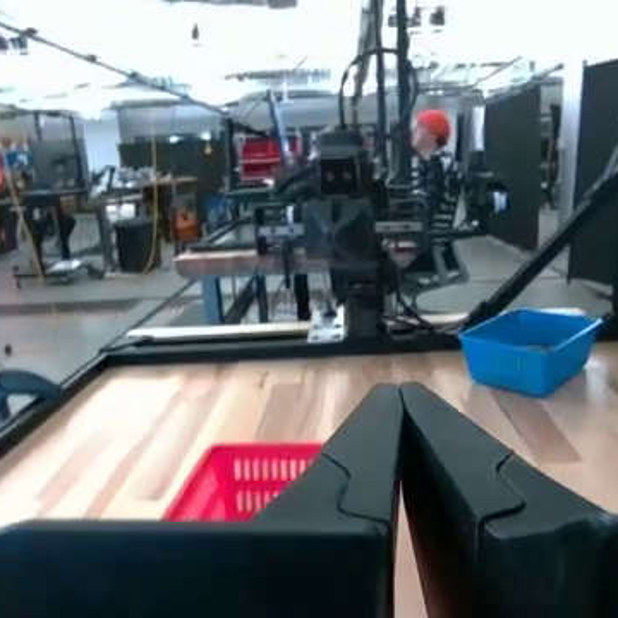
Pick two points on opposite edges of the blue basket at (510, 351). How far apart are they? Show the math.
True span ~ 14.8 cm
Edge pixels: (463, 345), (585, 358)
Apparent span = sqrt((585 - 463)**2 + (358 - 345)**2) = 123 px
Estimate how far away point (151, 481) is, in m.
0.48
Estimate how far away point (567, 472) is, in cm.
45.8
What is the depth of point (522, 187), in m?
4.59
